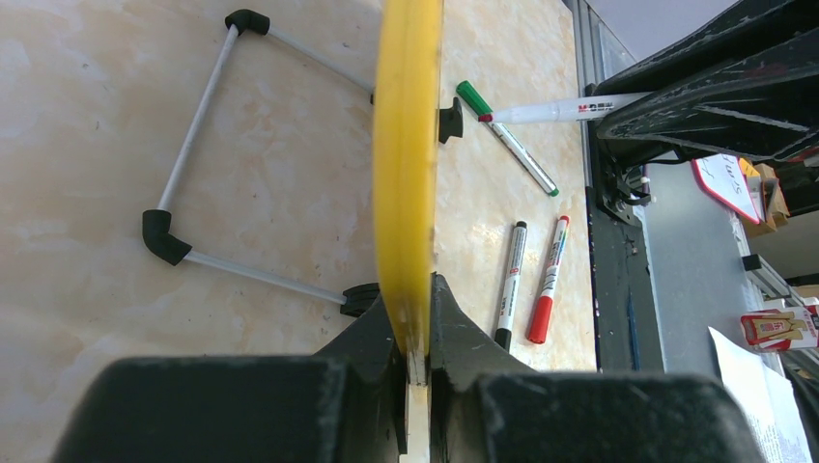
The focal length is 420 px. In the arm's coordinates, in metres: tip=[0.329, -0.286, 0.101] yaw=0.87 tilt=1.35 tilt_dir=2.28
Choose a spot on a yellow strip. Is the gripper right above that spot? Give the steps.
Yellow strip: at (405, 124)
Where the gripper would land: (315, 327)
Gap right in the picture ≈ -0.055 m (measured parallel to the ground, though from here the point appears right of the landing spot)
Gap up in the picture ≈ -0.002 m
Picture right, in the arm's axes = (cos(yaw), sin(yaw)) = (cos(0.87), sin(0.87)) = (0.645, 0.764)
Picture up, in the arm's axes = (-sin(yaw), cos(yaw)) = (-0.764, 0.645)
Move = gap right × picture right + gap up × picture up = -0.055 × (0.645, 0.764) + (-0.002) × (-0.764, 0.645) = (-0.034, -0.043) m
Goal = tip + move = (0.329, -0.286) + (-0.034, -0.043) = (0.295, -0.329) m
Length of the move = √((-0.034)² + (-0.043)²) = 0.055 m
Lined up (within 0.02 m)? 0.055 ≥ 0.02, so no
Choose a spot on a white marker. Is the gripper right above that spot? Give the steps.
White marker: at (573, 110)
Where the gripper would land: (315, 327)
Gap right in the picture ≈ 0.055 m
Gap up in the picture ≈ 0.080 m
Picture right, in the arm's axes = (cos(yaw), sin(yaw)) = (cos(0.87), sin(0.87)) = (0.645, 0.764)
Picture up, in the arm's axes = (-sin(yaw), cos(yaw)) = (-0.764, 0.645)
Move = gap right × picture right + gap up × picture up = 0.055 × (0.645, 0.764) + 0.080 × (-0.764, 0.645) = (-0.026, 0.094) m
Goal = tip + move = (0.329, -0.286) + (-0.026, 0.094) = (0.303, -0.192) m
Length of the move = √((-0.026)² + 0.094²) = 0.098 m
Lined up (within 0.02 m)? 0.098 ≥ 0.02, so no
